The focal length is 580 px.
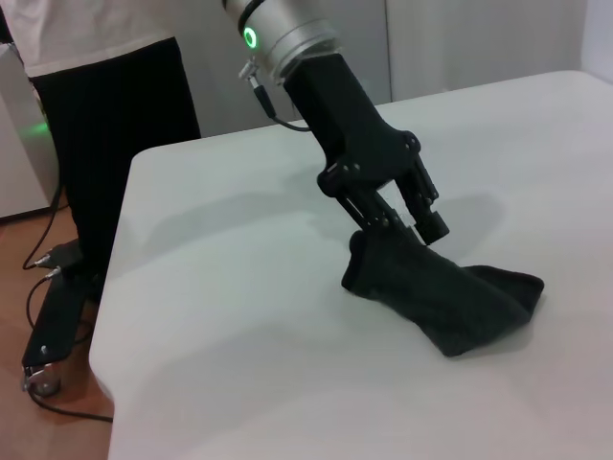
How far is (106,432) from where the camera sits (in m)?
1.248

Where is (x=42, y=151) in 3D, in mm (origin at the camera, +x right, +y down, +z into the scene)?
(-1010, -299, 2188)

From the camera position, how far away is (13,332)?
1.573 metres

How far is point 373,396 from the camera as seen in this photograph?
0.355 metres

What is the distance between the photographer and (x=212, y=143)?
701 mm

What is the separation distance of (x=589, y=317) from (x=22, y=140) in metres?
2.063

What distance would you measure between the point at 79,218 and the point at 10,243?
673mm

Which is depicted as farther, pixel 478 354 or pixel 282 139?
pixel 282 139

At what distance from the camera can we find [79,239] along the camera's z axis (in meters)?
1.556

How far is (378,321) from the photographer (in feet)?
1.345

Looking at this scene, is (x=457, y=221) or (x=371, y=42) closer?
(x=457, y=221)

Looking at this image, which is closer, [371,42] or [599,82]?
[599,82]

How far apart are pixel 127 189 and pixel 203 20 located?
151.9cm

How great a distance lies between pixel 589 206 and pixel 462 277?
0.628 ft

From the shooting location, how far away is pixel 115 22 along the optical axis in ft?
3.940

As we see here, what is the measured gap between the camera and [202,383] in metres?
0.377

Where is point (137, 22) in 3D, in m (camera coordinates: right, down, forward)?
(-0.370, -0.442, 1.235)

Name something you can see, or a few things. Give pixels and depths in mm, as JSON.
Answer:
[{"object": "floor", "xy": [29, 307], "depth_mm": 1636}, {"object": "rag", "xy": [450, 292], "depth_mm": 381}]
